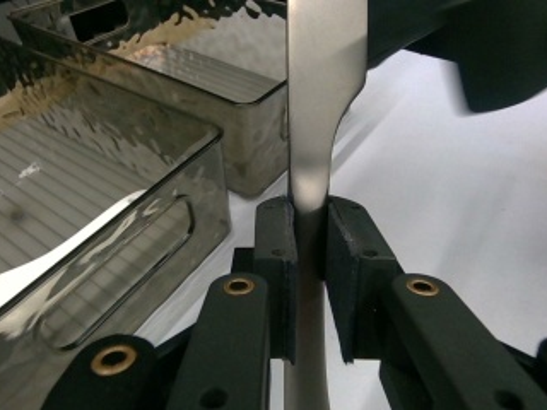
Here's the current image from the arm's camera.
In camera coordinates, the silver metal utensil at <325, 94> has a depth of 93 millimeters.
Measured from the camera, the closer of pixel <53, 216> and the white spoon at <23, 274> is the white spoon at <23, 274>.
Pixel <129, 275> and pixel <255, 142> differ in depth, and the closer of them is pixel <129, 275>.
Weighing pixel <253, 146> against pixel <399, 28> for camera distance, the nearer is pixel <399, 28>.
